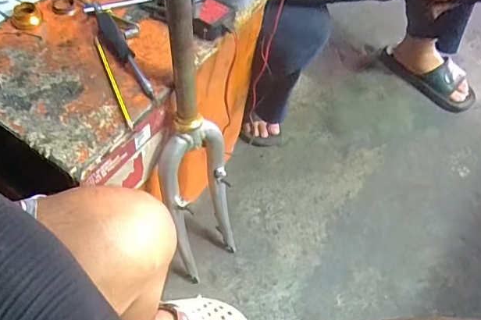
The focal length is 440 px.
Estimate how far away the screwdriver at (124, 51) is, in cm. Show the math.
Edge pixels: (101, 10), (151, 100)
True size across the line of sight ≈ 14.1 cm
Size in pixels = √((151 − 101)² + (100 − 10)²) = 103 px
Distance from the camera = focal length × true size / size in pixels = 440 × 14.1 / 103 = 60.2 cm
